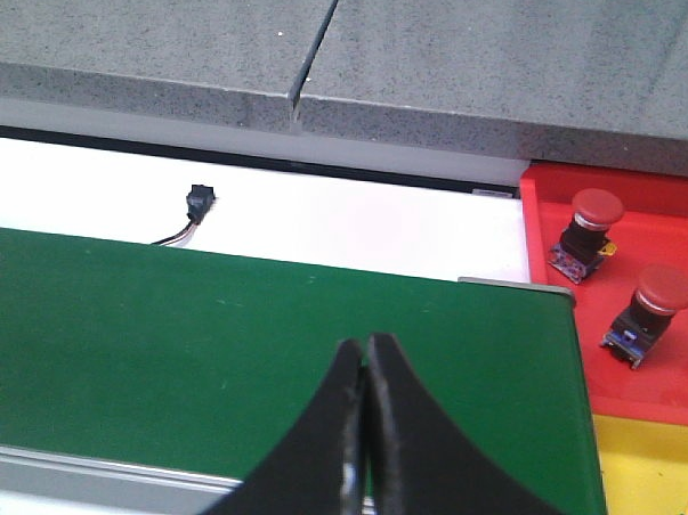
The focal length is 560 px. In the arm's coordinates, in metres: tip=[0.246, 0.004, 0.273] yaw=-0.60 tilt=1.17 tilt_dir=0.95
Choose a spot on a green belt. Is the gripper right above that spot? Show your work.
Green belt: pixel (228, 332)
Spot straight below the gripper: below the picture
Offset right in the picture ≈ -0.080 m
Offset up in the picture ≈ 0.147 m
Picture right, in the arm's axes = (cos(yaw), sin(yaw)) = (cos(-0.60), sin(-0.60)) = (0.825, -0.565)
Picture up, in the arm's axes = (-sin(yaw), cos(yaw)) = (0.565, 0.825)
Move = offset right × picture right + offset up × picture up = -0.080 × (0.825, -0.565) + 0.147 × (0.565, 0.825) = (0.017, 0.166) m
Target = tip + move = (0.246, 0.004) + (0.017, 0.166) = (0.263, 0.170) m
Distance to move = √(0.017² + 0.166²) = 0.167 m
Lined up (within 0.02 m)? 0.167 ≥ 0.02, so no
